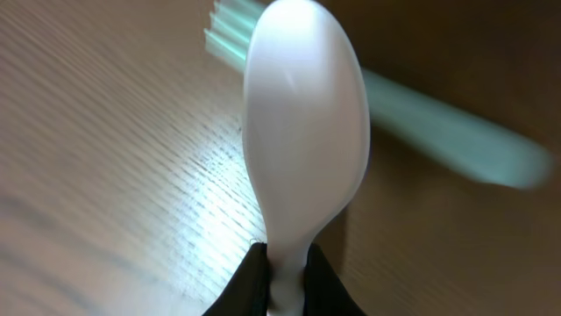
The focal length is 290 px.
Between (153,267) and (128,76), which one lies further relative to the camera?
(153,267)

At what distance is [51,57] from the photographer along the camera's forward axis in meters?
0.145

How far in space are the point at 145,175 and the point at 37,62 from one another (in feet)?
0.256

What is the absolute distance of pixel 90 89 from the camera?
148mm

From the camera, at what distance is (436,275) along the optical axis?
6.80 inches

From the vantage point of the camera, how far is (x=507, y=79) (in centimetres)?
13.8

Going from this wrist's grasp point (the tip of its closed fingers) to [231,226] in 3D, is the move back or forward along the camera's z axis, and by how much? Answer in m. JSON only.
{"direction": "forward", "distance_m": 0.073}

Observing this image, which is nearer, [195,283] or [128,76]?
[128,76]

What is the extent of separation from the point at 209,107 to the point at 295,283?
0.099 m

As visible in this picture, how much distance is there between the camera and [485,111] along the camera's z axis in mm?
143

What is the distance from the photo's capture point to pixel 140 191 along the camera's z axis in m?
0.164

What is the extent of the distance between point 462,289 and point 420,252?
0.130 ft

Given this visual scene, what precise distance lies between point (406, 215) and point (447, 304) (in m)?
0.071

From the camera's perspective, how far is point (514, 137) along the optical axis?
146mm

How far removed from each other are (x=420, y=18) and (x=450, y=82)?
0.034m

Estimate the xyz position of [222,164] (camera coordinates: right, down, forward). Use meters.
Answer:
(-0.033, 0.003, 0.157)

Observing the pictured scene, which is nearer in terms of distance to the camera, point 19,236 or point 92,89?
point 92,89

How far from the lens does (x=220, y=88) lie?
5.73 inches

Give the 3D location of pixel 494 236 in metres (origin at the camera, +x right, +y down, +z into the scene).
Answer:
(0.123, 0.045, 0.164)

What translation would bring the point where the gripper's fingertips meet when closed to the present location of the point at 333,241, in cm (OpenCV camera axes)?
(3.1, 1.5, 7.3)

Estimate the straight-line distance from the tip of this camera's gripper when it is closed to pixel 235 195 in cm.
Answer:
7.2

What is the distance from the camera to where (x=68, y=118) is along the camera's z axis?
0.153 meters

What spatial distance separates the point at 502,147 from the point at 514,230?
52 mm

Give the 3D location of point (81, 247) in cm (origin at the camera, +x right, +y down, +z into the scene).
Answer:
(-12.7, 5.6, 17.8)

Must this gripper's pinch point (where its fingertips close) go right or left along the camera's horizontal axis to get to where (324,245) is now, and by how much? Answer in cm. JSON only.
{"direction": "right", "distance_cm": 2.6}
